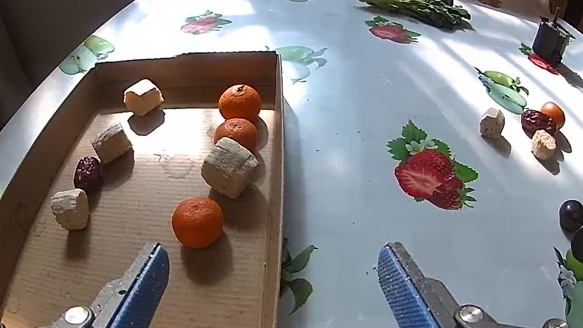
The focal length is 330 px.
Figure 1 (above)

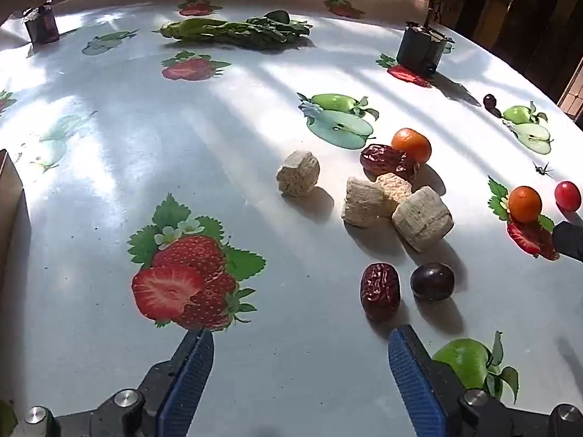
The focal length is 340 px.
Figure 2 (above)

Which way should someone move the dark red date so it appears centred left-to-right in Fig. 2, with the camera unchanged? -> left
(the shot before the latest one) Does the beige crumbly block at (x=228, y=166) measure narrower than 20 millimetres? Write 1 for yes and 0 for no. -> 0
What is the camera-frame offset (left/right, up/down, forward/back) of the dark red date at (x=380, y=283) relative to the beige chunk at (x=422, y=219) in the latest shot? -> 31 millimetres left; 34 millimetres down; 21 millimetres back
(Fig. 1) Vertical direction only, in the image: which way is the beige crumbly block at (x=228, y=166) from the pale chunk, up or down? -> down
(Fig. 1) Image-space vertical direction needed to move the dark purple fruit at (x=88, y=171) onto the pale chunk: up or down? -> up
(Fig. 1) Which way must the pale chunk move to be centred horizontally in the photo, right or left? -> right
